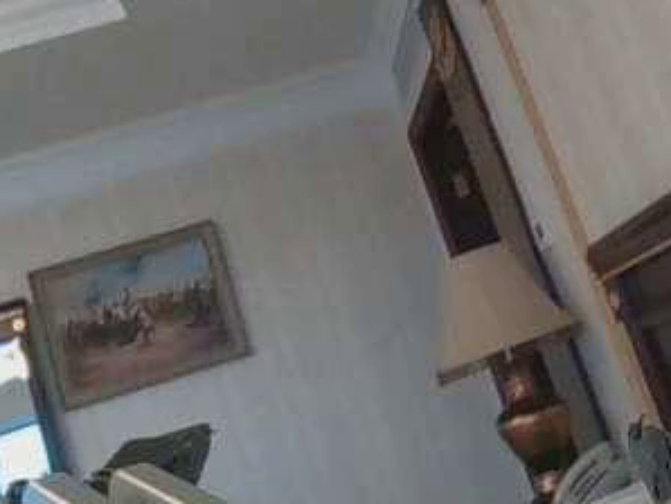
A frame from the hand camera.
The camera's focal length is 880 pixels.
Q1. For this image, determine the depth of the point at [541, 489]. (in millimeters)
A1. 2392 millimeters.

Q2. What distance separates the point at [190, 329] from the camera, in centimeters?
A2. 373.0 centimeters.

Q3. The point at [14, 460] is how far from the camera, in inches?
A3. 140.4 inches.

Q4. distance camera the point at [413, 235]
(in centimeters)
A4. 384.7 centimeters.

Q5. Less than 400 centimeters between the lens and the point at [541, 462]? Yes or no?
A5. Yes.

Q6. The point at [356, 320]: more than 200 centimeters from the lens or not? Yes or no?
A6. Yes.

